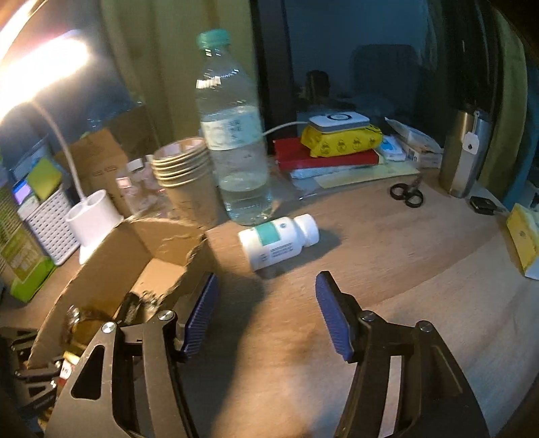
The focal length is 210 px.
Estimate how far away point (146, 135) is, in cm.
31.3
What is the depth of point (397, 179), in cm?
30.5
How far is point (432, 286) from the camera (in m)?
0.156
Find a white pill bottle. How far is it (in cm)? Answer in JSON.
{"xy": [272, 242], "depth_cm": 19.2}
